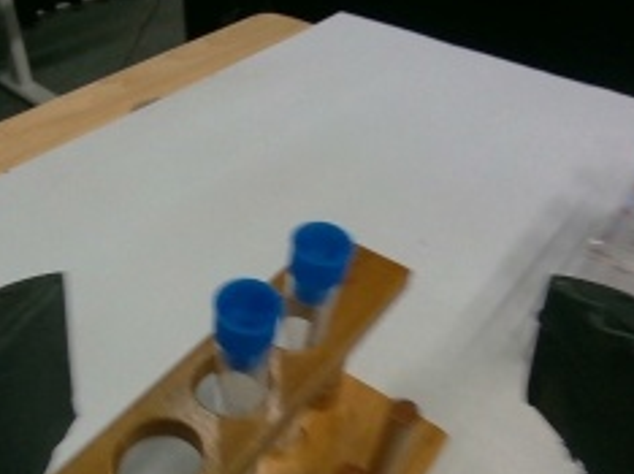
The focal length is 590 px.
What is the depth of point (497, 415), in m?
0.259
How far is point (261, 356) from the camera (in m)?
0.142
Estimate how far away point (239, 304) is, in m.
0.143
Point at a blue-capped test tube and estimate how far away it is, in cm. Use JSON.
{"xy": [321, 239], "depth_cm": 15.5}
